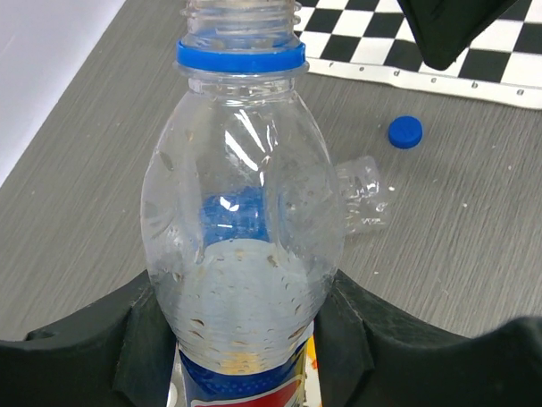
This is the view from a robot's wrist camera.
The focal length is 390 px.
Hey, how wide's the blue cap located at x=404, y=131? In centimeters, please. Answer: Probably around 3.0 cm.
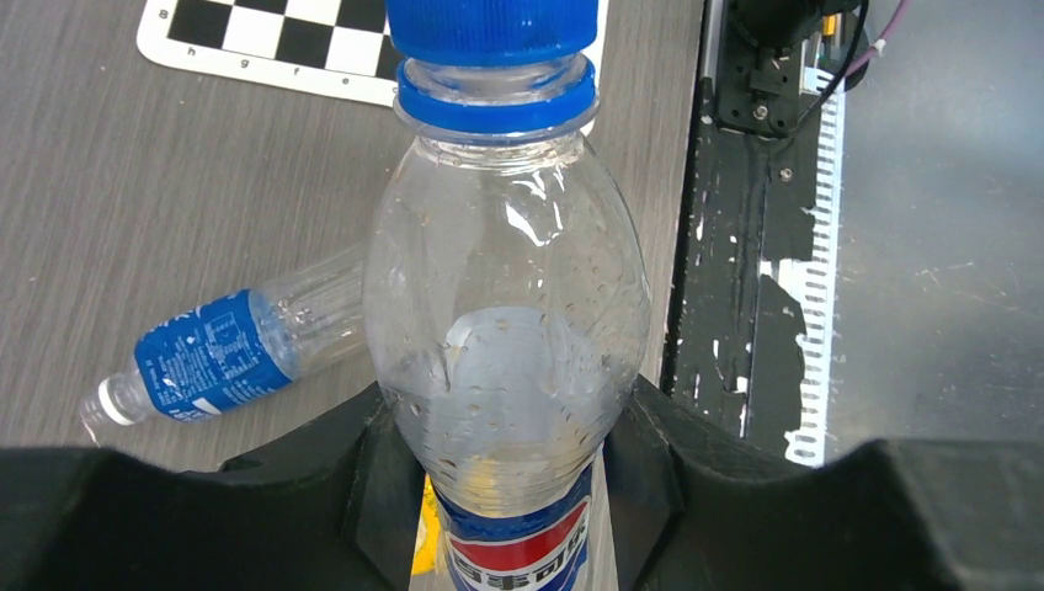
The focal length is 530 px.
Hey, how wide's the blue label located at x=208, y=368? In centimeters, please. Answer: Probably around 6.4 cm.
